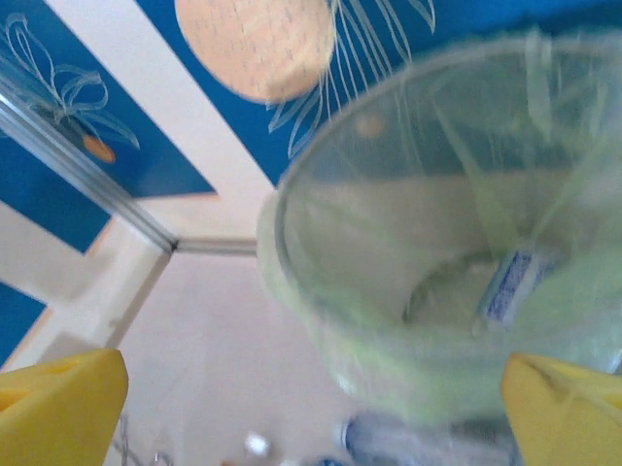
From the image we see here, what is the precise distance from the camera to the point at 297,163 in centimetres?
32.3

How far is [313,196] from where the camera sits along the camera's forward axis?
323mm

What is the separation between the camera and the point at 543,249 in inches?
16.47

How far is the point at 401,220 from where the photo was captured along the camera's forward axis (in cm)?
42.6

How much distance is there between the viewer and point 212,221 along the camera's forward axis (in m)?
0.75

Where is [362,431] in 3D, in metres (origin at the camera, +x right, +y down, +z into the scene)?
(0.056, 0.209, 0.399)

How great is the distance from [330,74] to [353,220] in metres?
0.15

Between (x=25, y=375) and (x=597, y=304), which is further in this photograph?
(x=597, y=304)

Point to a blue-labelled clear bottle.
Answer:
[510,282]

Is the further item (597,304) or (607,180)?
(607,180)

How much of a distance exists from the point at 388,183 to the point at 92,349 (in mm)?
695

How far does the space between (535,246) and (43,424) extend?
1.550ft

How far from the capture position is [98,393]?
0.275 feet

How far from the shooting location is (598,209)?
0.31m

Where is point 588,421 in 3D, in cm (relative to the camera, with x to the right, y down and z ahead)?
(4.9, 3.3, 6.7)

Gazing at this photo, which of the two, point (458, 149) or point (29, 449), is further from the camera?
point (458, 149)

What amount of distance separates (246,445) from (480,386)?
15.96 inches

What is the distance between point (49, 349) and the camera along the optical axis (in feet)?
2.27
